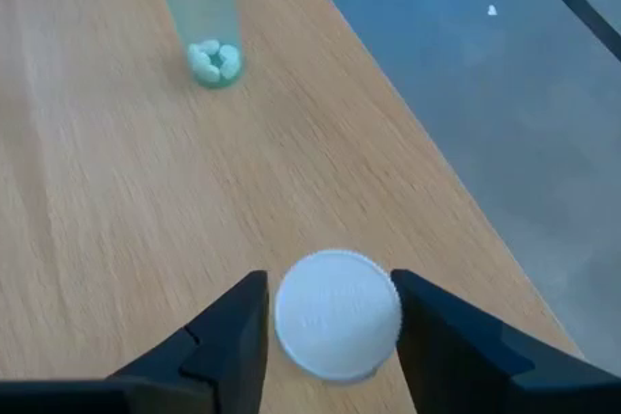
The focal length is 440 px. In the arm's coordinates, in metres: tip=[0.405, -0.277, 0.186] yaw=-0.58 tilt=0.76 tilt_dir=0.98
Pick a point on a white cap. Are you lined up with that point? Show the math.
White cap: at (337, 312)
Where the gripper would land if lowered straight down: (337, 286)
Offset right in the image ≈ -0.002 m
Offset up in the image ≈ -0.010 m
Image right, in the arm's axes = (cos(yaw), sin(yaw)) = (cos(-0.58), sin(-0.58)) = (0.836, -0.548)
Image up, in the arm's axes = (-sin(yaw), cos(yaw)) = (0.548, 0.836)
Move = offset right × image right + offset up × image up = -0.002 × (0.836, -0.548) + (-0.010) × (0.548, 0.836) = (-0.007, -0.007) m
Goal = tip + move = (0.405, -0.277) + (-0.007, -0.007) = (0.398, -0.284) m
Distance to move = √((-0.007)² + (-0.007)²) = 0.010 m
Lined up (within 0.02 m)? 0.010 < 0.02, so yes
